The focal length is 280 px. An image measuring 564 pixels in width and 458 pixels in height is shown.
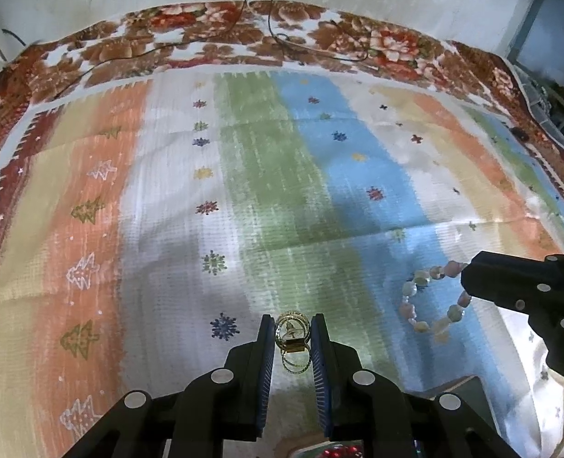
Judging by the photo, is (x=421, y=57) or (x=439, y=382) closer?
(x=439, y=382)

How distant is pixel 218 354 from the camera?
0.646 ft

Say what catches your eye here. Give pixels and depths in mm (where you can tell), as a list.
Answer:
- bead bracelet [430,297]
- striped cloth [177,228]: 256 mm

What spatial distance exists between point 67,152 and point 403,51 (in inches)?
35.61

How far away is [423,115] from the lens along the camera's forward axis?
50.0 centimetres

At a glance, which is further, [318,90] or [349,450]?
[318,90]

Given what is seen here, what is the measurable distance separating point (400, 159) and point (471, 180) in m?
0.139

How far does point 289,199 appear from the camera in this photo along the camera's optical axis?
0.975 ft

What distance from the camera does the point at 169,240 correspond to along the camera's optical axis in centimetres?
24.8

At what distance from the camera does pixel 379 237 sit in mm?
286

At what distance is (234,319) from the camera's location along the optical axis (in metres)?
0.217

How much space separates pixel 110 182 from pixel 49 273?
12.4cm

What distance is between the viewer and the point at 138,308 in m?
0.208

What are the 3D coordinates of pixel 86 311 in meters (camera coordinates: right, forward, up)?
(-0.172, 0.196, -0.067)

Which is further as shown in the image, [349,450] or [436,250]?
[436,250]

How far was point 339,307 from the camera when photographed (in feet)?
0.774

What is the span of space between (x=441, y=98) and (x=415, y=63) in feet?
0.696

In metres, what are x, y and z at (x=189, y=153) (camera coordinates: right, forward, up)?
(-0.113, 0.326, 0.094)
